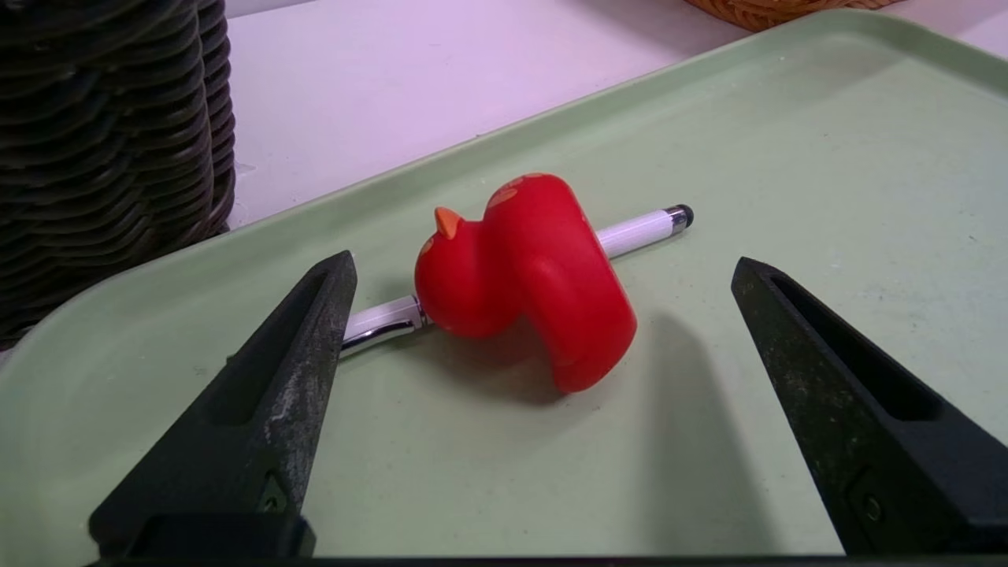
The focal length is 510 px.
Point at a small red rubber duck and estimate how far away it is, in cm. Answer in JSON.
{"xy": [513, 264], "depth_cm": 10.8}
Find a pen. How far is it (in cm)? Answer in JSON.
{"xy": [387, 321], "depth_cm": 13.0}
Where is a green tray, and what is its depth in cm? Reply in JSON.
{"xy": [820, 132], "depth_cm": 20.8}
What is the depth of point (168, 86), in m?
0.101
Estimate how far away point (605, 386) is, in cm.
12.9
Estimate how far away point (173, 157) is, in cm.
11.4
